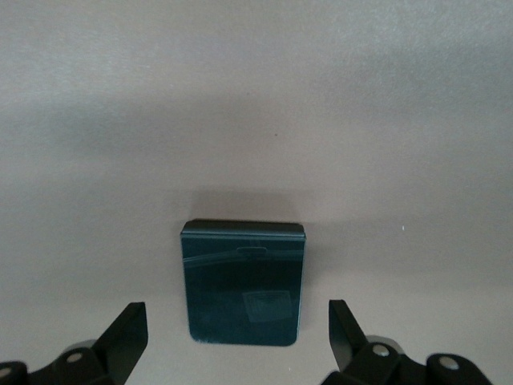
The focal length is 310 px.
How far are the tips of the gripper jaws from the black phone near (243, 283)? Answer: It measures 18 mm.
